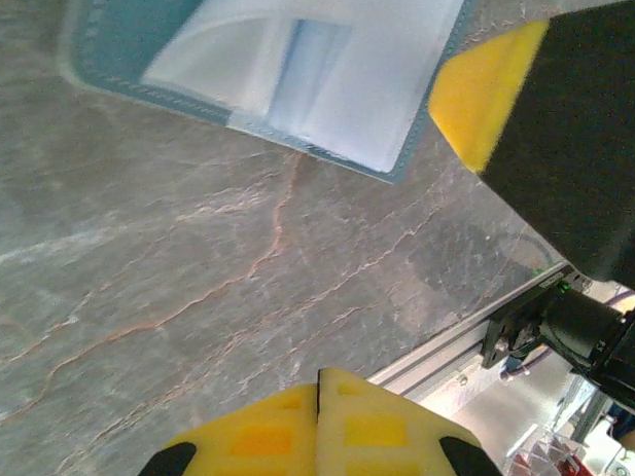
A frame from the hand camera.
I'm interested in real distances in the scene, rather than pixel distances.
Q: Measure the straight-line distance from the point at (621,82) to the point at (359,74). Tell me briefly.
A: Roughly 9 cm.
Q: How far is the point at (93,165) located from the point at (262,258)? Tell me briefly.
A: Somewhere around 8 cm.
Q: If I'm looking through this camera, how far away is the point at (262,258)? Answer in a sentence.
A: I'd say 17 cm.
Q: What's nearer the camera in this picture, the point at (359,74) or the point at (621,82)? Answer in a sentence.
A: The nearer one is the point at (621,82).
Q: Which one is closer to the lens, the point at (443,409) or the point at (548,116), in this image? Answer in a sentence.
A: It's the point at (548,116).
